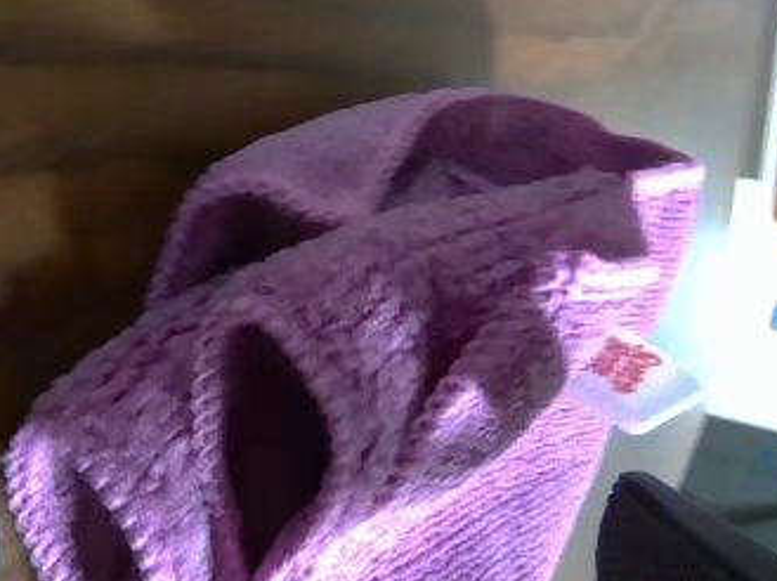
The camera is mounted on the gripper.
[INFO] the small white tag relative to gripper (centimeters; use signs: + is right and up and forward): (5.2, 0.3, 2.0)
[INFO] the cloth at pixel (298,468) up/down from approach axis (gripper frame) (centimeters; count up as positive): 0.2
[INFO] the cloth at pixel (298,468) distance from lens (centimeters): 9.8
